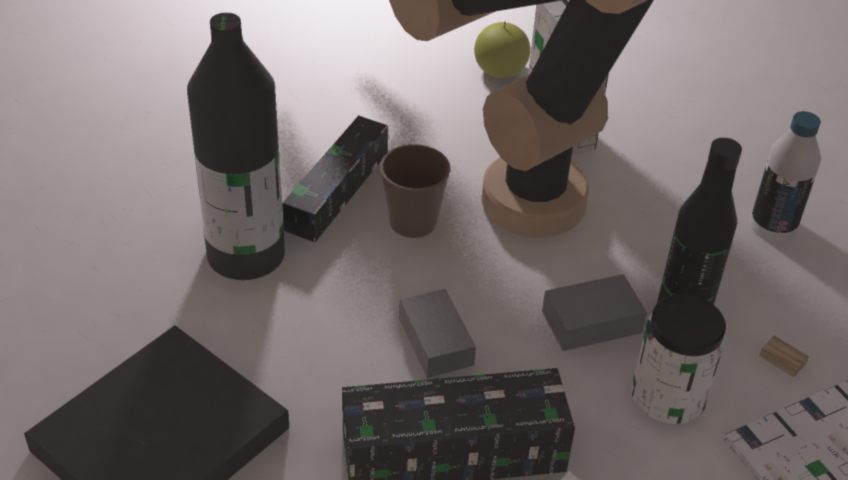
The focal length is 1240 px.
Camera-to-block at x=436, y=333 range (cm)? Write numbers in words. -> One hundred twenty-nine centimetres
The box at x=458, y=427 — depth (cm)? Write numbers in words. -> One hundred fifteen centimetres
What's the camera depth reading for the spot at x=217, y=179 (cm)? Write numbers in words. -> One hundred twenty-eight centimetres
What distance is the spot at x=758, y=113 from the camera at (cm)? Write numbers in words. -> One hundred sixty-three centimetres
